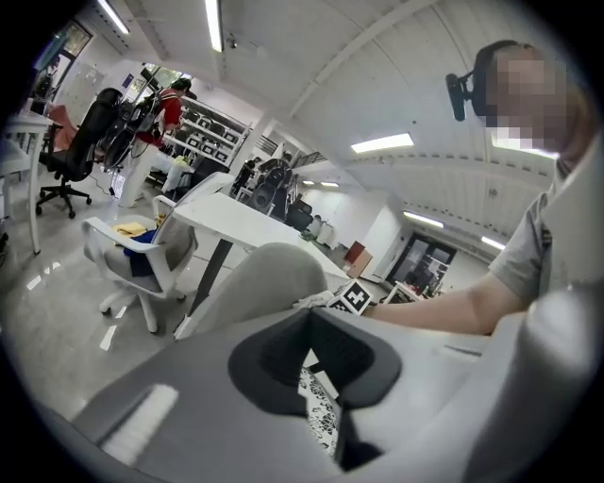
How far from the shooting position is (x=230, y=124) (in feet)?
7.41

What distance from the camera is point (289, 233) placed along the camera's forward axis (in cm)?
85.0

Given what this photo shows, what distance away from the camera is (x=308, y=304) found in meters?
0.42

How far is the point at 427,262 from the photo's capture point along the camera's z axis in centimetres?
397.8

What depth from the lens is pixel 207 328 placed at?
22.9cm

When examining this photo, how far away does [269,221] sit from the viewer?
2.921 ft

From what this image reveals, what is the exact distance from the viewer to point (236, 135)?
232.6 centimetres

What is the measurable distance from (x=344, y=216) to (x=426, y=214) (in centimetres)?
245.4

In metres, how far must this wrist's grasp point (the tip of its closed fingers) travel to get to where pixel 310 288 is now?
0.35

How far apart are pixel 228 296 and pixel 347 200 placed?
4.86 meters

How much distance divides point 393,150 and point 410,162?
1.407ft

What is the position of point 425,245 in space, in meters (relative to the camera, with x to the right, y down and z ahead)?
(4.213, 0.228, 4.162)

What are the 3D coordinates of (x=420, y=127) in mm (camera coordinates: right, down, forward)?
(1673, -1633, 1406)

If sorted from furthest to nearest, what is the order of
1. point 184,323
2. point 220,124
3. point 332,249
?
1. point 332,249
2. point 220,124
3. point 184,323

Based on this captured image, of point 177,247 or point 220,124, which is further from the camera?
point 220,124

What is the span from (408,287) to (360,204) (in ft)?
9.58

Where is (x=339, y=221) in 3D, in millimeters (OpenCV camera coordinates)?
(1118, -607, 4654)

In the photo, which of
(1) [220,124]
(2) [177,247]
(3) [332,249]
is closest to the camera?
(2) [177,247]

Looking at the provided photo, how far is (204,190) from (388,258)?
16.714 ft

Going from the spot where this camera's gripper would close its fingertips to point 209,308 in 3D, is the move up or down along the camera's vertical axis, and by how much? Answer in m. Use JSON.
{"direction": "down", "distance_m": 0.092}

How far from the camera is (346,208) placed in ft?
14.98

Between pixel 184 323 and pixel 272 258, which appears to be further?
pixel 272 258

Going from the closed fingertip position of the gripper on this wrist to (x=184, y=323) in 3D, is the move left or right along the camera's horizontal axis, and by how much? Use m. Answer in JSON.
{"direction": "left", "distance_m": 0.230}

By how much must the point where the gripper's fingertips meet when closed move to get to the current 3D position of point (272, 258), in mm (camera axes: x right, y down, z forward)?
(-101, 1, 277)

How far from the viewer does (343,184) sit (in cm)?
474.9

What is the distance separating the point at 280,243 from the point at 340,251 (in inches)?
142.18
